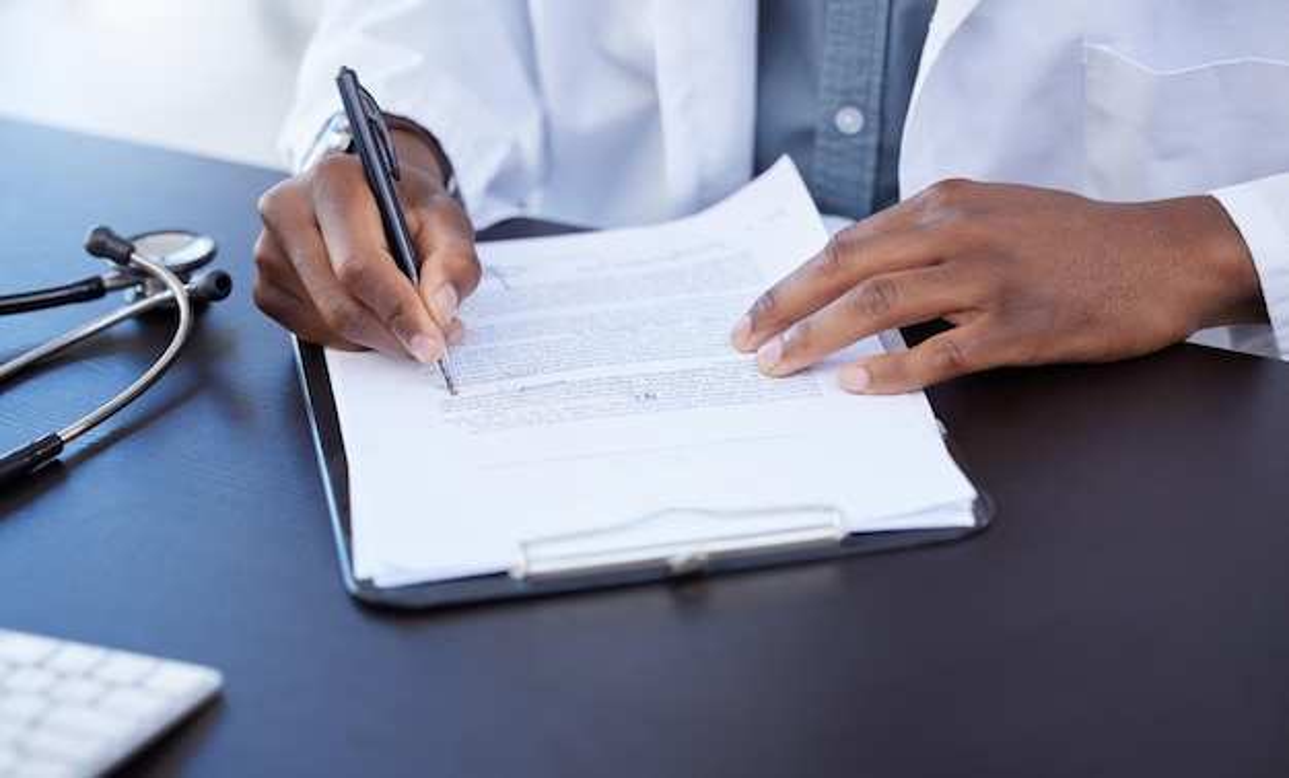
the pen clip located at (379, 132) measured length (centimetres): 4.0
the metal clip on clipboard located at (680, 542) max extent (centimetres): 11.2
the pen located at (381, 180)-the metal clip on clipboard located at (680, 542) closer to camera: metal clip on clipboard
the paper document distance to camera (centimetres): 73.3
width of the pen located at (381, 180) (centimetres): 1.2
